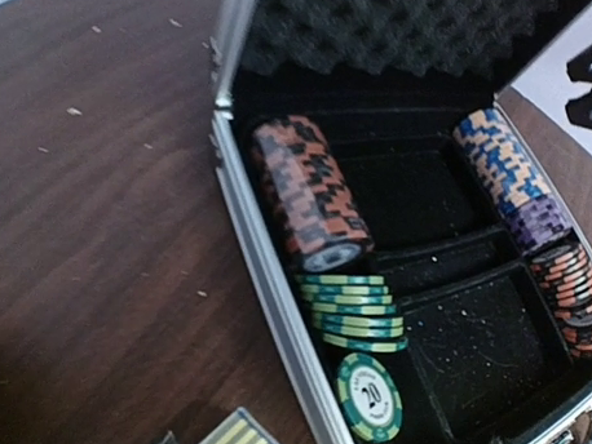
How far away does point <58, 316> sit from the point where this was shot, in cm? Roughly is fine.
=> Point <58, 316> sits about 17 cm away.
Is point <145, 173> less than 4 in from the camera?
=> Nope.
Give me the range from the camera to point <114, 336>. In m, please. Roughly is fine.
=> It's about 0.17 m away.
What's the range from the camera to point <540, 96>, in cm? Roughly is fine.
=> It's 38 cm away.
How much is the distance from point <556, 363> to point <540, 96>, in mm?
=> That's roughly 290 mm.
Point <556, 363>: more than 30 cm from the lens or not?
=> Nope.
